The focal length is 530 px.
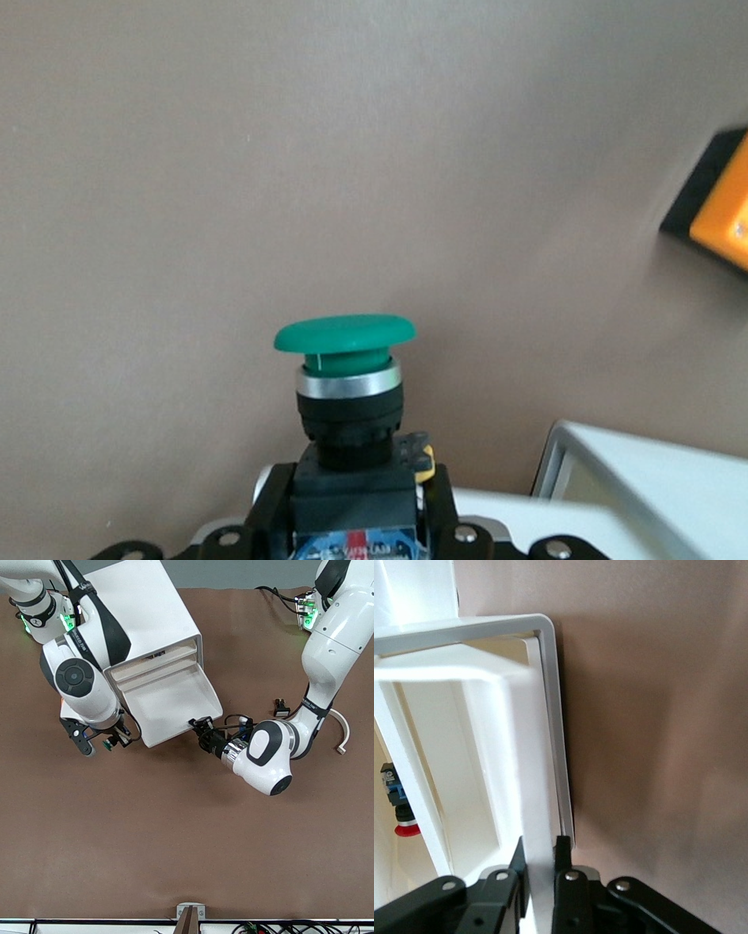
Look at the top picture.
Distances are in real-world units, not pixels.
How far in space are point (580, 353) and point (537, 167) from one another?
0.123 meters

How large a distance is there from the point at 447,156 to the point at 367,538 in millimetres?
234

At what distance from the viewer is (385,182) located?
31.3 cm

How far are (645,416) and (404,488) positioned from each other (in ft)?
0.921

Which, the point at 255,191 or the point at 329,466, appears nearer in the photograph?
the point at 329,466

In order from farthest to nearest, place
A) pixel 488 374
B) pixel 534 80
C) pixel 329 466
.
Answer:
pixel 488 374 → pixel 534 80 → pixel 329 466

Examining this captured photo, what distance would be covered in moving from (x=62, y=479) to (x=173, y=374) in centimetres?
10.2

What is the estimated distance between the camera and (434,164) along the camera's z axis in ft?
1.024

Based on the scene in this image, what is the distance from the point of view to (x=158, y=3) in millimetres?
293

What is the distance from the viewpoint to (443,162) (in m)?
0.312

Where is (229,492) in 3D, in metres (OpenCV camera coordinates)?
(-0.095, 0.139, 0.341)

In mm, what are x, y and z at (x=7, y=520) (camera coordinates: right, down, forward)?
(-233, 154, 335)

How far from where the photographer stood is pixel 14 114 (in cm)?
30.0

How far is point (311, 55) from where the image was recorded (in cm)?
30.0

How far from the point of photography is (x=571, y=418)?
342mm

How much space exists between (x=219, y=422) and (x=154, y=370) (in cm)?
5.3

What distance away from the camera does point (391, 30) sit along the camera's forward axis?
0.981 feet

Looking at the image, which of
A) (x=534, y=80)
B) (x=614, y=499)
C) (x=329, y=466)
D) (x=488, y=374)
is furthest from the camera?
(x=488, y=374)

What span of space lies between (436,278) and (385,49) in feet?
0.444

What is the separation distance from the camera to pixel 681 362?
1.101 ft

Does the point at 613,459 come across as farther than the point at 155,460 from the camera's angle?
No

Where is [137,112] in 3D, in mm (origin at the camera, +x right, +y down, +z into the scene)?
(-133, -94, 302)
